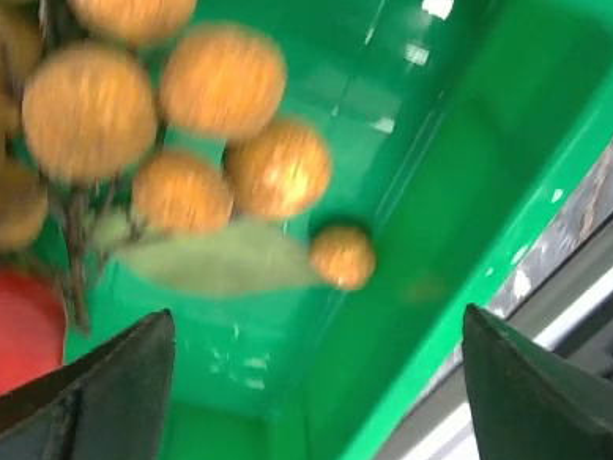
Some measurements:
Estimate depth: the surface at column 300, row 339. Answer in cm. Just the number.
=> 26.3
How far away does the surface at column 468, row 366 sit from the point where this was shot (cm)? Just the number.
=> 13.8
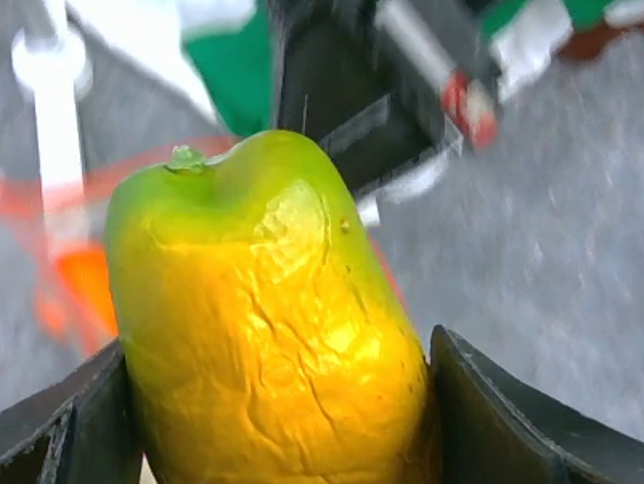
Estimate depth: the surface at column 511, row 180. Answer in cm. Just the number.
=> 51.8
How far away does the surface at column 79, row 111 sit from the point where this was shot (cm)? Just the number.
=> 49.7
